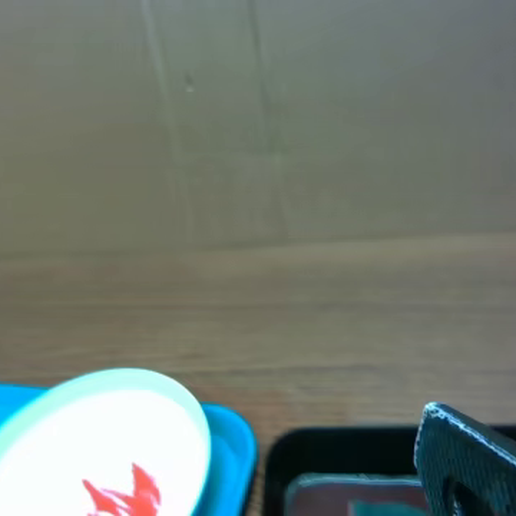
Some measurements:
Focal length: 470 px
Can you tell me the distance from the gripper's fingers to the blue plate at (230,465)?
Roughly 25.5 cm.
